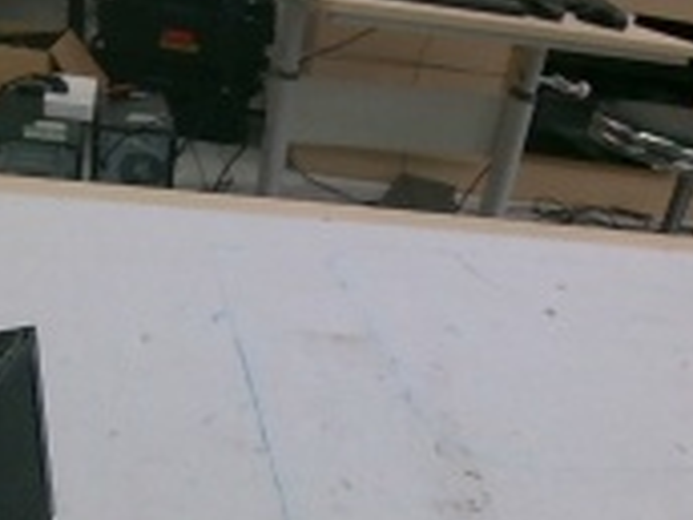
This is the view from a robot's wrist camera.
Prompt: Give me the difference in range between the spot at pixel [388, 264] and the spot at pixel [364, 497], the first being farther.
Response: approximately 0.17 meters

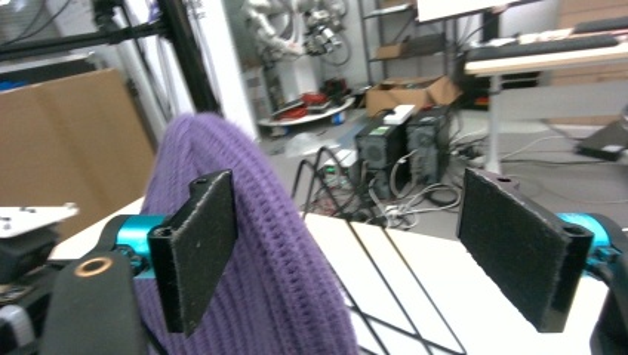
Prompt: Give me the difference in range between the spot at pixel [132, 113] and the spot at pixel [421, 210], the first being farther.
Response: approximately 0.27 meters

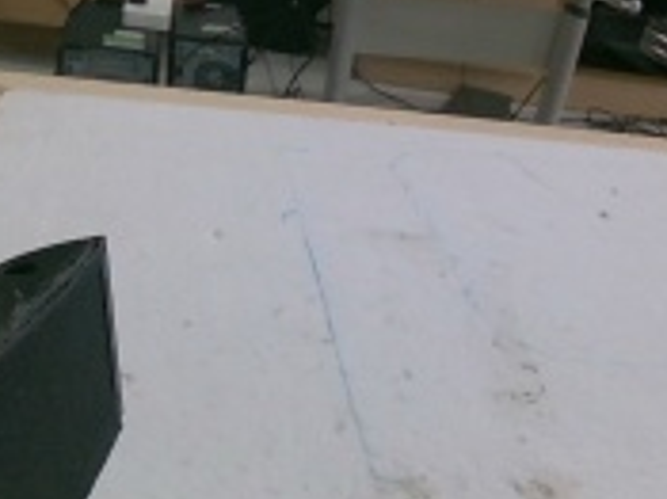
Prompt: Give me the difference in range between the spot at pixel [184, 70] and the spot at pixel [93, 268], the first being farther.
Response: approximately 1.63 meters

